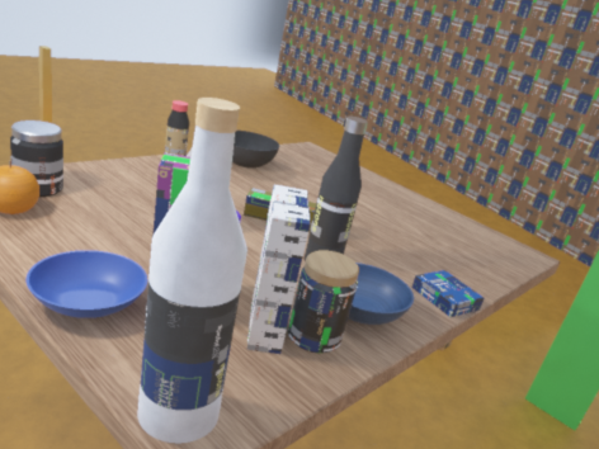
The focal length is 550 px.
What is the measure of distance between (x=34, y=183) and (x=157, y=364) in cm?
46.9

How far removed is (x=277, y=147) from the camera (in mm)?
1194

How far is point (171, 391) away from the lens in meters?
0.466

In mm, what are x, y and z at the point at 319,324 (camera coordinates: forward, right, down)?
(627, 23, 115)

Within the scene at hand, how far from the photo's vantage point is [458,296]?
80.4 cm

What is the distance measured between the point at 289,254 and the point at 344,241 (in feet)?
0.874

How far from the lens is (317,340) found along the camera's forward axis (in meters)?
0.636

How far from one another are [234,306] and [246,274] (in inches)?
13.02

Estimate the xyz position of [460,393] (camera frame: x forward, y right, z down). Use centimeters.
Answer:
(183.7, 55.3, 58.3)

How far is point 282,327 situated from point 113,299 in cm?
21.1

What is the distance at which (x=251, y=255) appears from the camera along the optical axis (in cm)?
84.3

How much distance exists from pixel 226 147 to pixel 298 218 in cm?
18.1

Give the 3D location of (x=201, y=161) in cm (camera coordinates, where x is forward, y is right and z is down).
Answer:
(40.7, -7.2, -4.6)

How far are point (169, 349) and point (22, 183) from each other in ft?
1.534

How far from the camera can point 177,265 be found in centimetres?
41.7

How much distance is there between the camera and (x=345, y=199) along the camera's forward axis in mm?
796

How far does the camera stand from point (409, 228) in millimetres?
1069

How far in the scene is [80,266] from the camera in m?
0.691
